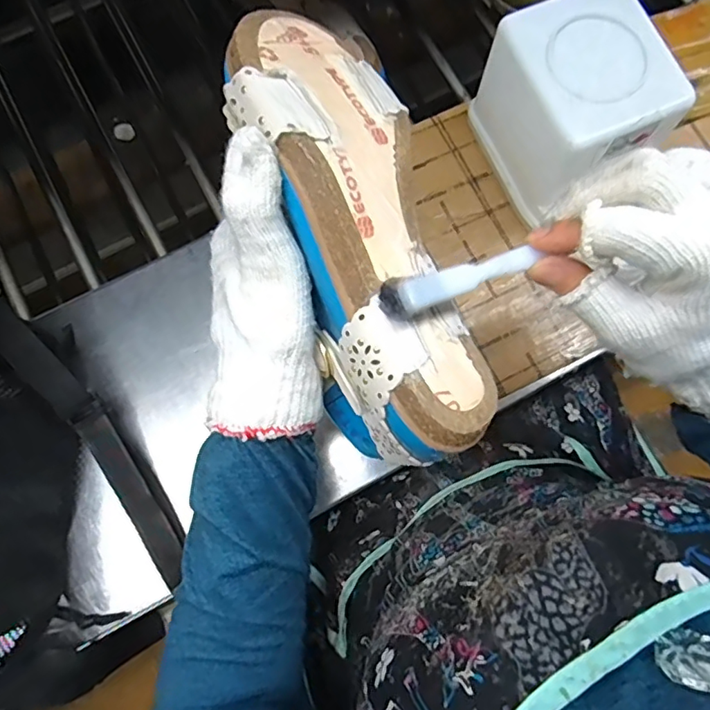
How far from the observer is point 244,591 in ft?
0.915

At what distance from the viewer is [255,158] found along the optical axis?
22.0 cm

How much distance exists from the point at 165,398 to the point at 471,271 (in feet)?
0.901

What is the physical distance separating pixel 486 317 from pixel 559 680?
0.291 metres

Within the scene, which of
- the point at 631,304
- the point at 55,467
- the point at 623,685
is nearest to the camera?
the point at 623,685

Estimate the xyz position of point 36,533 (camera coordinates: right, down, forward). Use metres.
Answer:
(-0.209, 0.117, 0.367)

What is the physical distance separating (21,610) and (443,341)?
0.313 metres

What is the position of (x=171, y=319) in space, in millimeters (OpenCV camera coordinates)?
(-143, -28, 435)

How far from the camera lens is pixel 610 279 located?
248 millimetres

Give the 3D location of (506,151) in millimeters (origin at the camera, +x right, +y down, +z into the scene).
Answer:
(120, -161, 429)

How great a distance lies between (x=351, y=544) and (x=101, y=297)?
0.272m

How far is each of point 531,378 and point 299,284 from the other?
0.769 feet

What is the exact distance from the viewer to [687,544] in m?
0.198

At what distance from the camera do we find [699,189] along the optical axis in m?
0.242

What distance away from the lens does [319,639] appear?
40.5cm

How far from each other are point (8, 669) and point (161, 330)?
0.236 m

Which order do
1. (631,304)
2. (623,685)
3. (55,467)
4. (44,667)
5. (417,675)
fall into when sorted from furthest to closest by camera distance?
(55,467) → (44,667) → (631,304) → (417,675) → (623,685)

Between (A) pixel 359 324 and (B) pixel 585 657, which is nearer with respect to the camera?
(B) pixel 585 657

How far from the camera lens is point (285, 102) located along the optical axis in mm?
231

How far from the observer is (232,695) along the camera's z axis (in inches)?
11.15

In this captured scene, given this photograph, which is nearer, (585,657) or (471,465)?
(585,657)

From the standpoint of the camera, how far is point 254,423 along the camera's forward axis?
259 millimetres

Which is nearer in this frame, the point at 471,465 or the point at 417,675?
the point at 417,675
